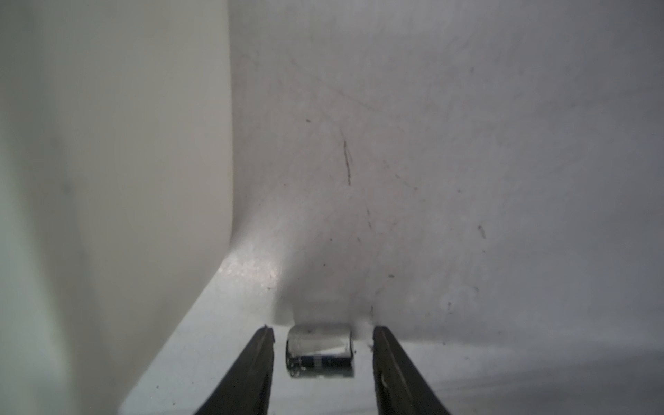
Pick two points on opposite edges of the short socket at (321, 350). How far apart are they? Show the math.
Physical size ≈ 2.6 cm
Edges: (285, 351), (353, 350)
Size in pixels = sqrt((353 - 285)^2 + (351 - 350)^2) = 68 px
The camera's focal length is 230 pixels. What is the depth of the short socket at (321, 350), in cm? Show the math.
Depth = focal length * physical size / size in pixels = 230 * 2.6 / 68 = 8.8 cm
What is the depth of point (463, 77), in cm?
6.9
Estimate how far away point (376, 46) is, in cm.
6.9
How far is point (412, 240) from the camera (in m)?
0.085
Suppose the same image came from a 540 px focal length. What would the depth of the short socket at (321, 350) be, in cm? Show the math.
Depth = focal length * physical size / size in pixels = 540 * 2.6 / 68 = 20.6 cm
